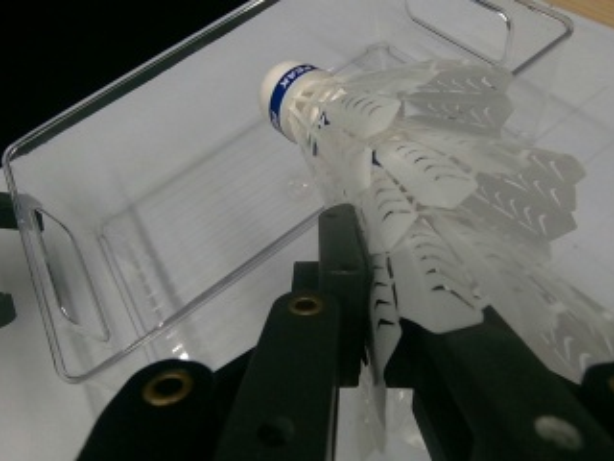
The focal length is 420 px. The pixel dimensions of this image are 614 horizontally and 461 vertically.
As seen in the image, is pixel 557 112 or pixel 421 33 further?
pixel 421 33

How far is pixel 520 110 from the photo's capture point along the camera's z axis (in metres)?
0.257

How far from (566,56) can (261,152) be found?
218 millimetres

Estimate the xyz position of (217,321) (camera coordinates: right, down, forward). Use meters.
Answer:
(-0.049, 0.050, 0.233)

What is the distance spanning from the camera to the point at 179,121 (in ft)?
1.095

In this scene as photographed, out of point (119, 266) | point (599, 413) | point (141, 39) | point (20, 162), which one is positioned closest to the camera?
point (599, 413)

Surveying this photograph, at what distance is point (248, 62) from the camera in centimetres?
35.3

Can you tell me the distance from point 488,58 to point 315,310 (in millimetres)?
286

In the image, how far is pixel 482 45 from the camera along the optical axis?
0.297m

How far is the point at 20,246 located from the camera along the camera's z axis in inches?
12.13

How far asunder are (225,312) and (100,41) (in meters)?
0.351

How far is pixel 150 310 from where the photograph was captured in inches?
9.77

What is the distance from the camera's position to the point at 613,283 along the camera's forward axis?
19.2 cm

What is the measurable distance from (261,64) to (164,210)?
0.149m

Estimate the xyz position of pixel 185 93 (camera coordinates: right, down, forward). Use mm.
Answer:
(-101, -114, 352)

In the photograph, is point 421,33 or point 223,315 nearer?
point 223,315

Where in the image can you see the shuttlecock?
(419,162)

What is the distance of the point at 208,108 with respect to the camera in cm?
33.4
